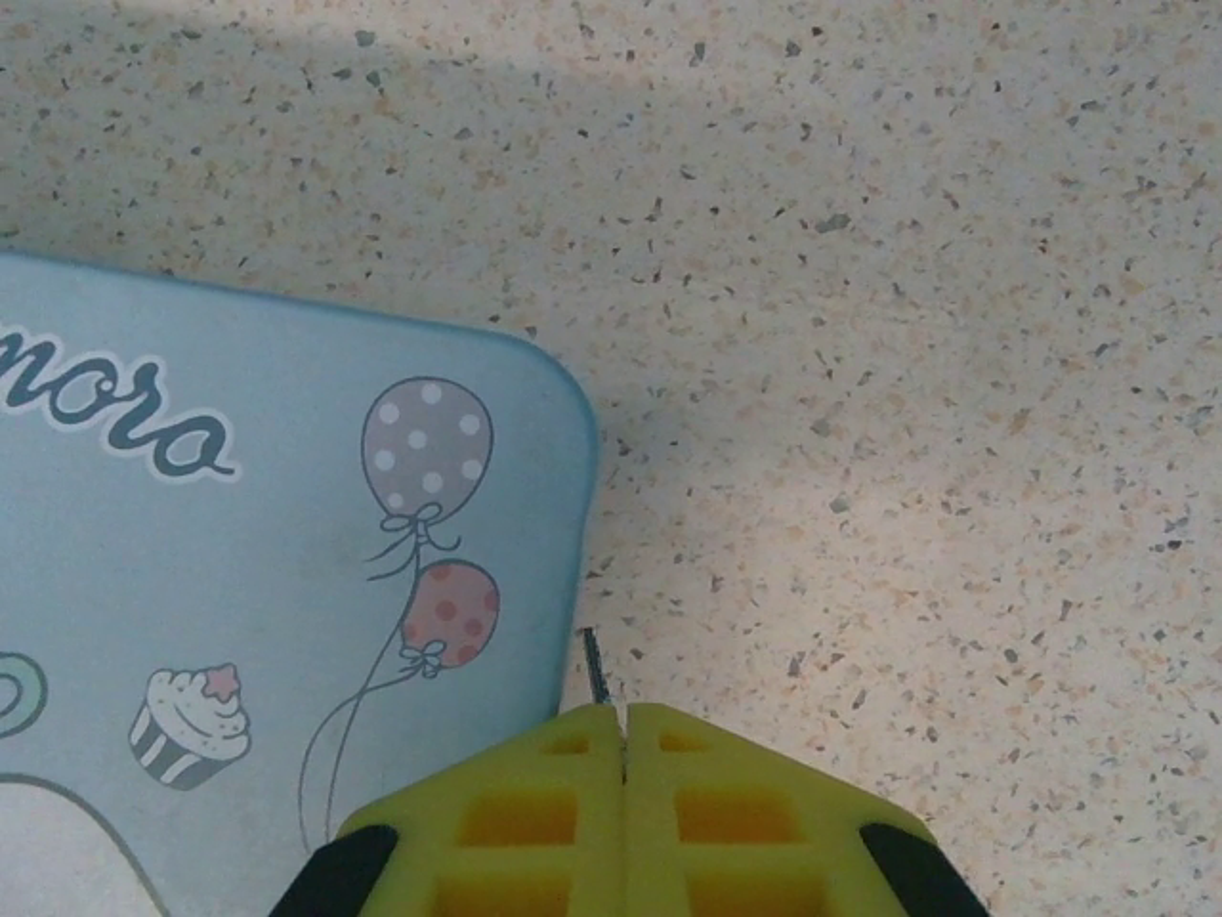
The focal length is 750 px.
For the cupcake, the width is 14 millimetres.
